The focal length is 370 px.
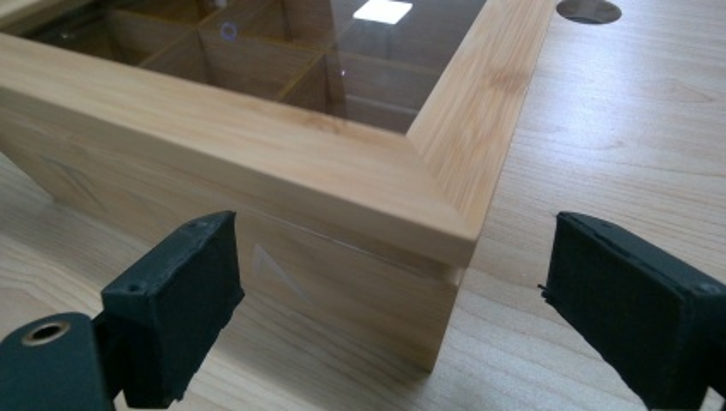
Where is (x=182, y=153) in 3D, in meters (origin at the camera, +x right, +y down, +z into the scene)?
(-0.050, -0.014, 0.104)

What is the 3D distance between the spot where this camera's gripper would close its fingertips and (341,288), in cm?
3.0

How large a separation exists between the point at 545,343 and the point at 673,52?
24.9cm

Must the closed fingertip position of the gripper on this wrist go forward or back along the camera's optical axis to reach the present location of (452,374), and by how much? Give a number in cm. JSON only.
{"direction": "forward", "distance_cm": 3.1}

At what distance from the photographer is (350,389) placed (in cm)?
14.3

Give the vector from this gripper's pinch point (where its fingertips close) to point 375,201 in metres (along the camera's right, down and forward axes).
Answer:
(-0.006, -0.007, -0.028)

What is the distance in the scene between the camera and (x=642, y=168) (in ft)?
0.652

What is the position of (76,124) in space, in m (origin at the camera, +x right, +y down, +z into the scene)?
(-0.093, -0.026, 0.120)

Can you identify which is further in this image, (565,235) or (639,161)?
(639,161)

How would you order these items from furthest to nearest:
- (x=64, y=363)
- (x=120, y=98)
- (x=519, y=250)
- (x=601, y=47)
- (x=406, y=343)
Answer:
(x=601, y=47)
(x=519, y=250)
(x=406, y=343)
(x=120, y=98)
(x=64, y=363)

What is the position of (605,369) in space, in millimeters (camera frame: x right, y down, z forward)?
(92, 62, 140)

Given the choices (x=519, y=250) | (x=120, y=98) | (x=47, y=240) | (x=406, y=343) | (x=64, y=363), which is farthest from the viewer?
(x=47, y=240)

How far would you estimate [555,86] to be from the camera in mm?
247

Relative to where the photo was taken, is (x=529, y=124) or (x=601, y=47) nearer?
(x=529, y=124)

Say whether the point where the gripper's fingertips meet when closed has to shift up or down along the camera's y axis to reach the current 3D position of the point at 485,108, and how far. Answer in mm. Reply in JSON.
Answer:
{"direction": "up", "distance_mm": 34}

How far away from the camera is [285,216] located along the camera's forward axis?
10.8 cm

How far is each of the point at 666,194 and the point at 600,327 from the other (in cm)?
15.5

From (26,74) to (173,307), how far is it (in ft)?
0.394

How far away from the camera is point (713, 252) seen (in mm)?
166

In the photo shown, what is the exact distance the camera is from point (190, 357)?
2.75 inches

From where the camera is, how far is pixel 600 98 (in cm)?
23.7

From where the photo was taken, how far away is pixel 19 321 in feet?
0.561

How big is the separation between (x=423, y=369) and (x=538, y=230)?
8.7 centimetres

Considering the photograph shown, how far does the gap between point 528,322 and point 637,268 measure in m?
0.096

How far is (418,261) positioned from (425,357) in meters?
0.061

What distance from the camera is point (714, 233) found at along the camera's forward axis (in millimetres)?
172

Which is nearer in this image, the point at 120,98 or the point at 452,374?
the point at 120,98
